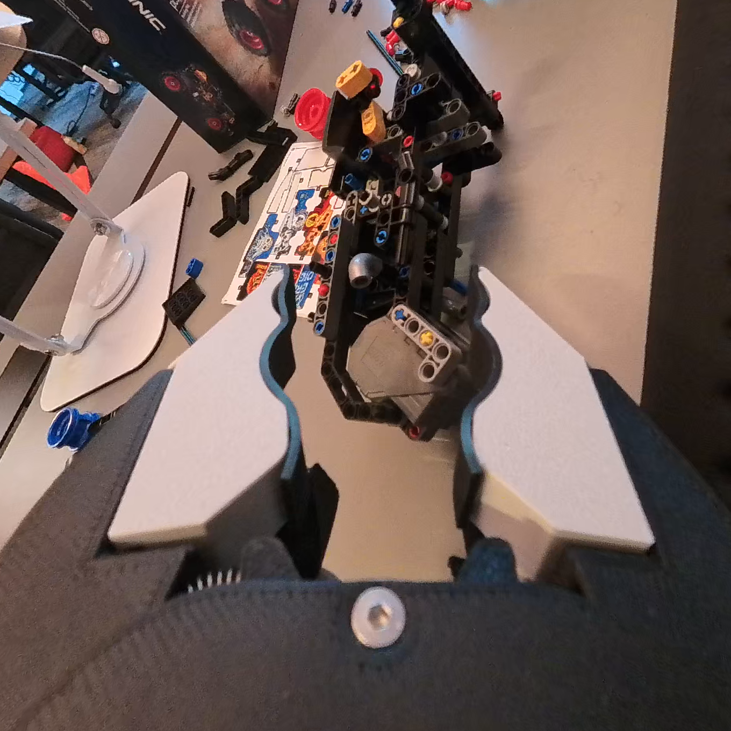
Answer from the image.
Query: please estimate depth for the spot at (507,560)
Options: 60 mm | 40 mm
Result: 60 mm
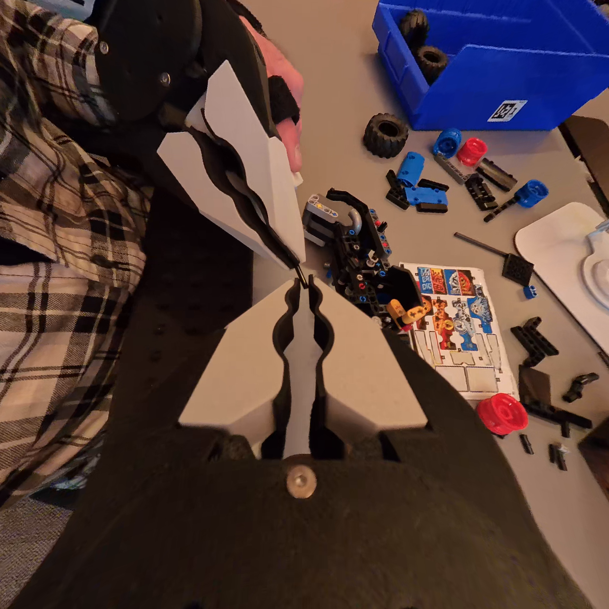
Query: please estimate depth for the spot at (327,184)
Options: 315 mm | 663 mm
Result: 315 mm
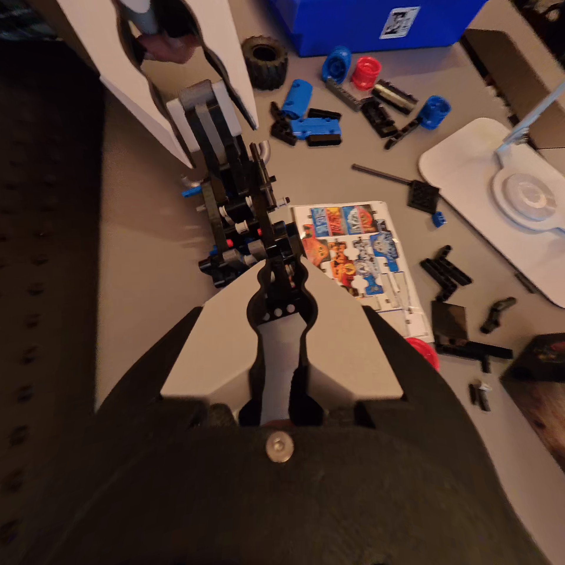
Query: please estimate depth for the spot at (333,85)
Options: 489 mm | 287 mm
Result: 287 mm
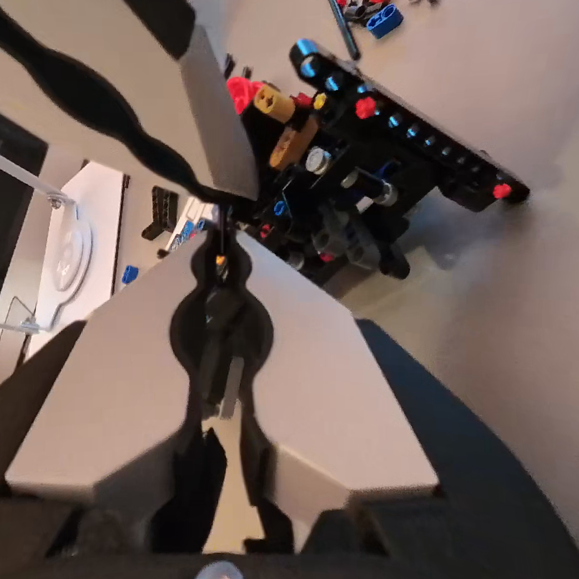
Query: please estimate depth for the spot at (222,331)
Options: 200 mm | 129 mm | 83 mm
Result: 200 mm
